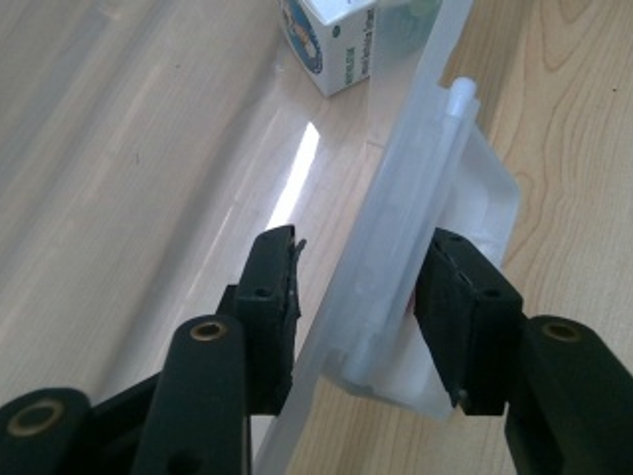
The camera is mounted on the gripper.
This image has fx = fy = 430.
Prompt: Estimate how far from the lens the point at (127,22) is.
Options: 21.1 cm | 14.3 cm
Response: 21.1 cm

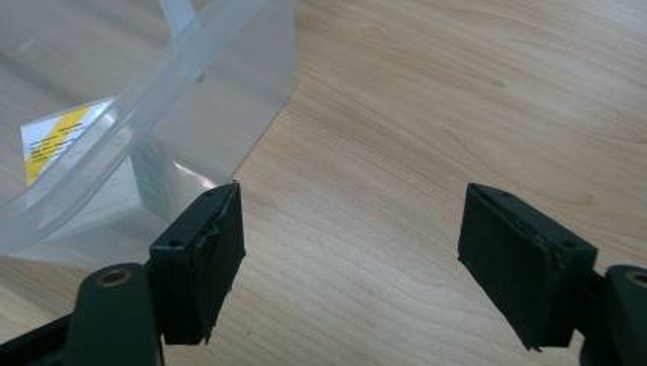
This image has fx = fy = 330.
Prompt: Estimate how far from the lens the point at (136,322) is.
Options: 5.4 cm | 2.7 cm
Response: 5.4 cm

